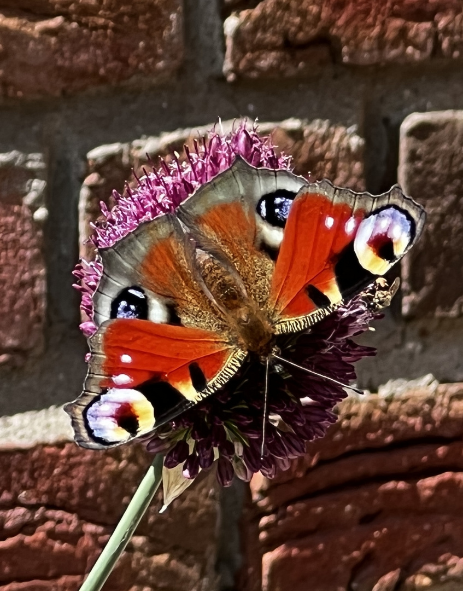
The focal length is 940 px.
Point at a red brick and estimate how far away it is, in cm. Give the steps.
Position in the image: (287, 138)
Endpoints: (83, 183), (362, 140)
Span in pixels = √((362 − 83)² + (183 − 140)²) = 282 px
Actual span ≈ 10.0 cm
Depth = focal length × actual span ÷ span in pixels = 940 × 10.0 ÷ 282 = 33.3 cm
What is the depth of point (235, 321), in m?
0.30
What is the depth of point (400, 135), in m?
0.34
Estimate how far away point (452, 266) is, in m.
0.35
